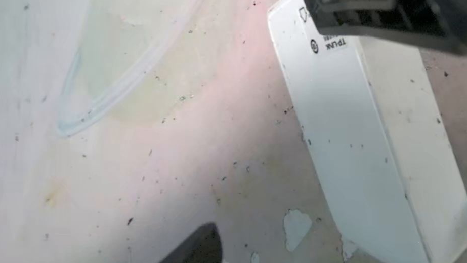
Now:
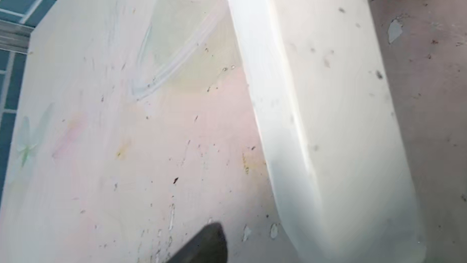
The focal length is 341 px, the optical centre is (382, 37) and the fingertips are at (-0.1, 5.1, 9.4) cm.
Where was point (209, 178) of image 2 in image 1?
[174, 215]
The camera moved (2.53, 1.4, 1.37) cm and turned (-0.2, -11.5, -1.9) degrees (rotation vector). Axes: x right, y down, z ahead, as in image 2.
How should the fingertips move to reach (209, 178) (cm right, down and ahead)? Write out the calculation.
Match in image 1: (174, 215)
Lens distortion: small
With the camera's turn undone = (174, 215) rotated by (0.2, 11.5, 1.9) degrees = (254, 192)
Disparity in x = 254 - 209 = 45 px
Pixels from centre = 254 - 382 = -128 px
Depth = (focal length * move right - pixels from centre * move ahead) / disparity = (341 * 2.53 - (-128) * 1.37) / 45 = (862.73 - (-175.36)) / 45 = 1038.09 / 45 = 23.1 cm
Right of the camera ~ -11.7 cm
Down from the camera ~ 8.8 cm
Offset = (right, down, depth) - fingertips = (-11.7, 8.8, 23.1) - (-0.1, 5.1, 9.4) = (-11.6, 3.7, 13.7) cm
Between the fingers? no
